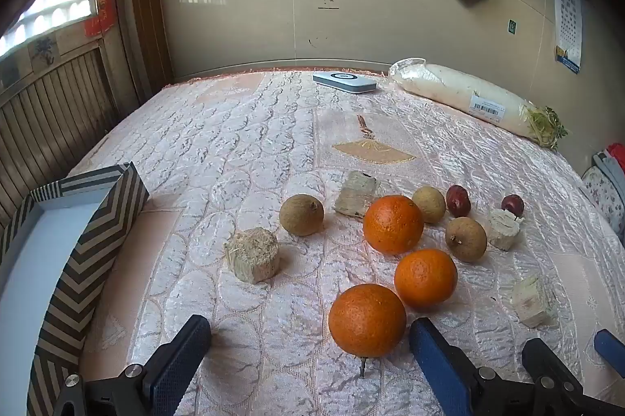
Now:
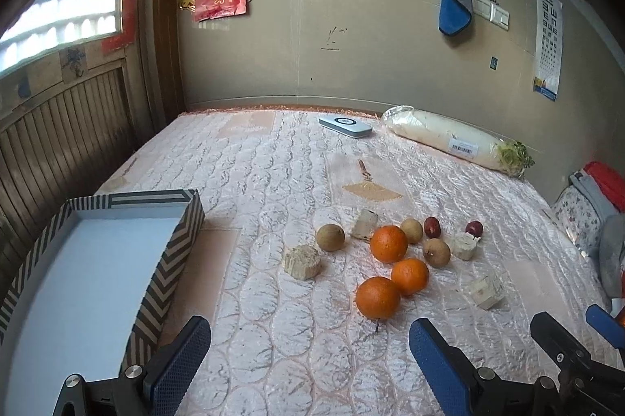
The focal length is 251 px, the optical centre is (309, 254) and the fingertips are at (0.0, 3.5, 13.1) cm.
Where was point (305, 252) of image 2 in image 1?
[255, 240]
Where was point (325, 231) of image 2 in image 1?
[290, 205]
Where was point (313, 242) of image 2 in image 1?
[277, 222]
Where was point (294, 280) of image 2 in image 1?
[241, 283]
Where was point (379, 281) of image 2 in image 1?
[368, 296]
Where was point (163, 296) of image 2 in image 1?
[79, 306]
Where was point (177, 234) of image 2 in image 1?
[96, 223]
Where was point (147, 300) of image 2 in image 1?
[52, 314]
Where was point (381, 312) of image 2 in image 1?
[368, 350]
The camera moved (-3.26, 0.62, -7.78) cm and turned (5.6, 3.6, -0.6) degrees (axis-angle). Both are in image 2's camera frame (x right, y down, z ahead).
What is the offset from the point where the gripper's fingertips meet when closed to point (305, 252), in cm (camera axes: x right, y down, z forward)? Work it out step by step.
Same point in image 1: (255, 240)
Lens distortion: small
Corrected for the turn = (255, 240) rotated by (-5.6, -3.6, 0.6) degrees = (238, 264)
Parallax in x = 238 − 305 = -67 px
Pixels from centre = 238 − 309 = -71 px
Depth = (focal length × move right − pixels from centre × move ahead) / parallax = (251 × (-3.26) − (-71) × (-7.78)) / (-67) = (-818.26 − 552.38) / (-67) = -1370.64 / (-67) = 20.5 cm
Right of the camera = (x − centre x) × depth / focal length = (305 − 309) × 20.5 / 251 = -0.3 cm
Down from the camera = (y − centre y) × depth / focal length = (252 − 254) × 20.5 / 251 = -0.2 cm
From the fingertips = (right, down, depth) − fingertips = (-0.3, -0.2, 20.5) − (0.0, 3.5, 13.1) = (-0.3, -3.7, 7.4) cm
Between the fingers? no
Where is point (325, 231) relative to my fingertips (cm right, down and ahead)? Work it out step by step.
Same point in image 1: (290, 205)
Lens distortion: small
Corrected for the turn = (290, 205) rotated by (-5.6, -3.6, 0.6) degrees = (275, 230)
Parallax in x = 275 − 325 = -50 px
Pixels from centre = 275 − 309 = -34 px
Depth = (focal length × move right − pixels from centre × move ahead) / parallax = (251 × (-3.26) − (-34) × (-7.78)) / (-50) = (-818.26 − 264.52) / (-50) = -1082.78 / (-50) = 21.7 cm
Right of the camera = (x − centre x) × depth / focal length = (325 − 309) × 21.7 / 251 = 1.4 cm
Down from the camera = (y − centre y) × depth / focal length = (231 − 254) × 21.7 / 251 = -2.0 cm
From the fingertips = (right, down, depth) − fingertips = (1.4, -2.0, 21.7) − (0.0, 3.5, 13.1) = (1.4, -5.5, 8.6) cm
Between the fingers? no
